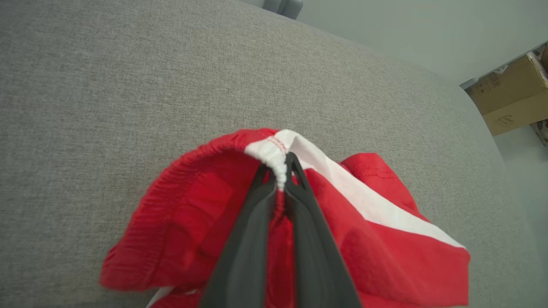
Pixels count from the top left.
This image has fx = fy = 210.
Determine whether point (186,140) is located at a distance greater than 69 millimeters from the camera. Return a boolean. True
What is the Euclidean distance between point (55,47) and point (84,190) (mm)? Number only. 96
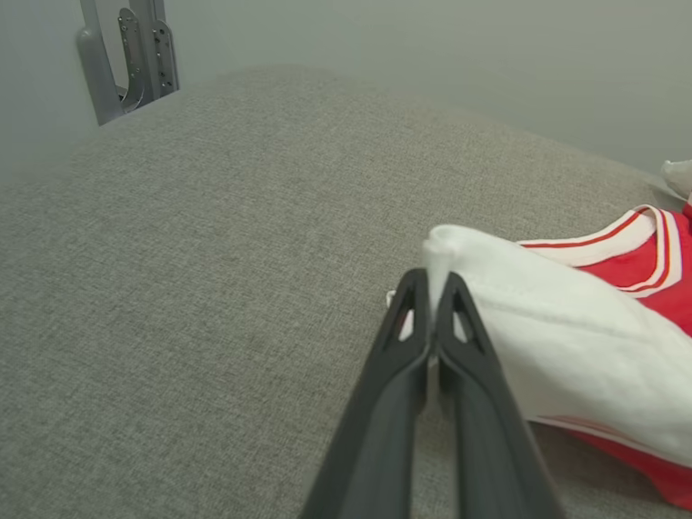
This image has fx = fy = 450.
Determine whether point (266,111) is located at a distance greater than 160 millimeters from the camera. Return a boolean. True
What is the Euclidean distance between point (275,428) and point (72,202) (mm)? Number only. 156
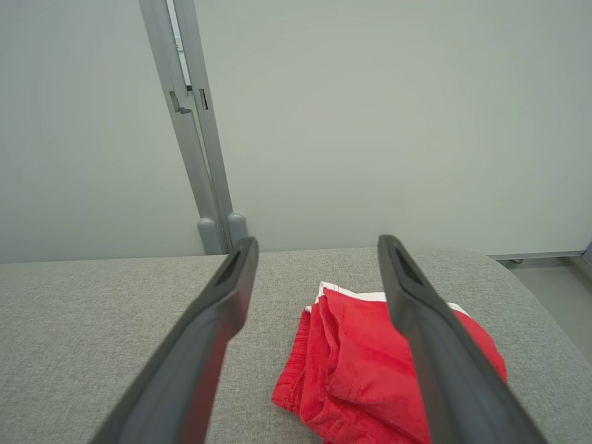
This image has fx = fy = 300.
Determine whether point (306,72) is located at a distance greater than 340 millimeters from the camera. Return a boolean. True
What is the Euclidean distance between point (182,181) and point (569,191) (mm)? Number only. 837
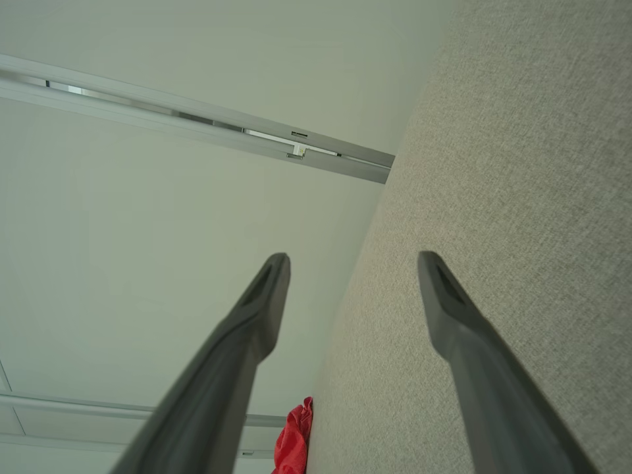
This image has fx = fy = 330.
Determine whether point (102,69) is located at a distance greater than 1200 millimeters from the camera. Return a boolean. False
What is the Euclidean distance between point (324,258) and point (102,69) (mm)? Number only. 584
